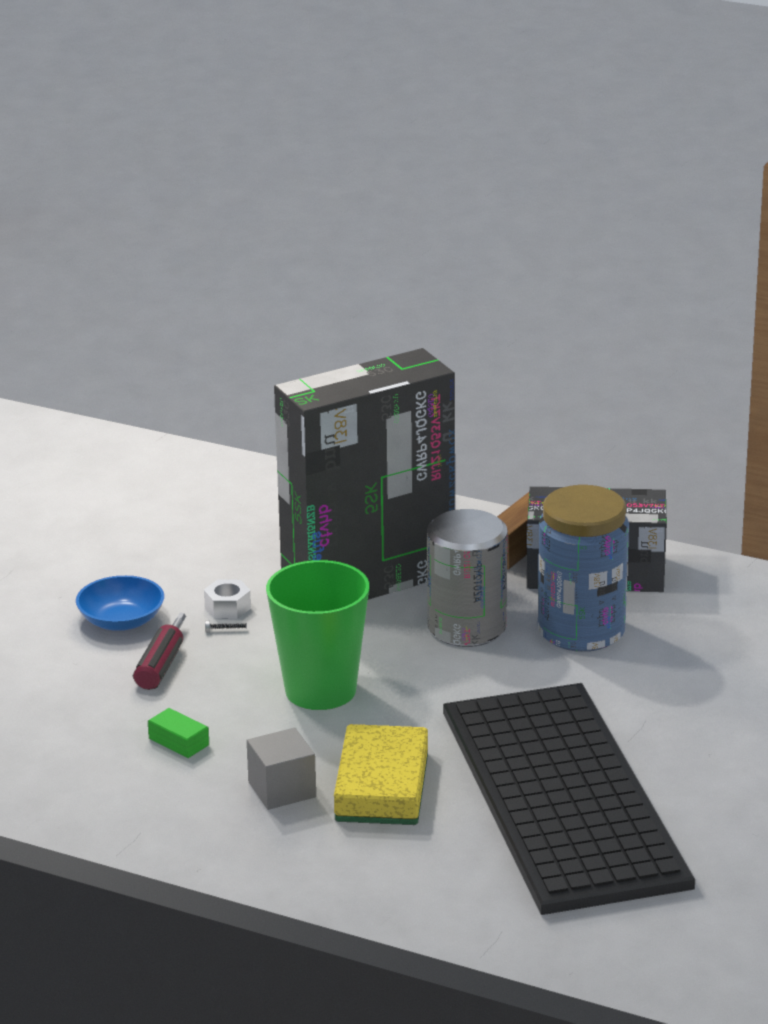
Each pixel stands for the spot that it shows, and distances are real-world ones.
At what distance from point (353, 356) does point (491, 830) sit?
298.5cm

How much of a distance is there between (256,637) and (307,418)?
0.723 feet

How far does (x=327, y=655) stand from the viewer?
2.425 m

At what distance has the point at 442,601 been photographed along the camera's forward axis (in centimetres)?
253.1

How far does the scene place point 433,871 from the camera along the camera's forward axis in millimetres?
2251

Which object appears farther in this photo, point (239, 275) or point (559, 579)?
point (239, 275)

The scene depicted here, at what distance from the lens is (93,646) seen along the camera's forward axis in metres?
2.560

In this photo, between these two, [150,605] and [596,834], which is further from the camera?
[150,605]

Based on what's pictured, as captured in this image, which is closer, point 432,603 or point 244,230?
point 432,603

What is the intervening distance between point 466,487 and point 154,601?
86.65 inches

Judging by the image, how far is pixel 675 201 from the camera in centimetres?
585.7

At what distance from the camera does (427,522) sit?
2.619 metres

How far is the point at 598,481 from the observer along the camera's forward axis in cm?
478.4

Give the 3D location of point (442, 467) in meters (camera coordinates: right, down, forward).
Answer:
(0.055, -0.042, 2.599)

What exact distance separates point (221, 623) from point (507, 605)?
0.273 meters

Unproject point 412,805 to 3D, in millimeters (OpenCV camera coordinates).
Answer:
(24, 245, 2296)

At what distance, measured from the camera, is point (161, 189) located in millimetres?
5954

